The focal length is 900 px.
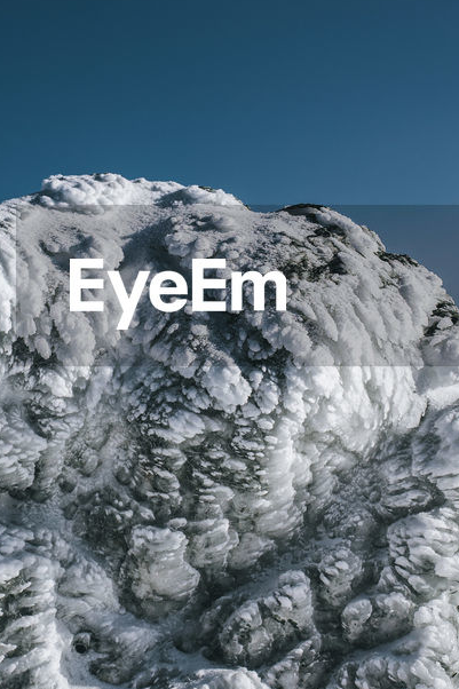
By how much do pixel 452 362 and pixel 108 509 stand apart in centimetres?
124

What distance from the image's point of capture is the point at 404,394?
2999mm

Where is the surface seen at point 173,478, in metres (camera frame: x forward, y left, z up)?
(2.75, 0.17, -0.40)

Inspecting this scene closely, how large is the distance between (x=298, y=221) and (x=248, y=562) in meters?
1.21

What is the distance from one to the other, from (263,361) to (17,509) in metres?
0.89

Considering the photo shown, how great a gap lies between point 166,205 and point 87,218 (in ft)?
1.17

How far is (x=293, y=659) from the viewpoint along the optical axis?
264 cm

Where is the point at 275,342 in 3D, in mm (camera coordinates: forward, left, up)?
(2772, -136, 7)

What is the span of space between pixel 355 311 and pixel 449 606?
0.93 metres

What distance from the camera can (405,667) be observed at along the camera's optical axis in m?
2.56

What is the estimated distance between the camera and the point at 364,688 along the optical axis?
256 cm

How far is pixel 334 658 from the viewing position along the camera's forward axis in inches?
106

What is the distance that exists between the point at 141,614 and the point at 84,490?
0.41m

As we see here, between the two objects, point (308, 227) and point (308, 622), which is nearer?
point (308, 622)

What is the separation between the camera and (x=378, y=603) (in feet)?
8.78

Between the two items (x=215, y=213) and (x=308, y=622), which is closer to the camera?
(x=308, y=622)

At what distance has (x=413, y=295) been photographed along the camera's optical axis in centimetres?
321

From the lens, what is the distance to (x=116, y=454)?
2819 mm

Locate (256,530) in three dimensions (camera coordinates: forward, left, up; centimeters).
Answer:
(284, -8, -57)

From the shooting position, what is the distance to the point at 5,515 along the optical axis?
9.09 ft

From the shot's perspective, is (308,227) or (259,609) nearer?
(259,609)
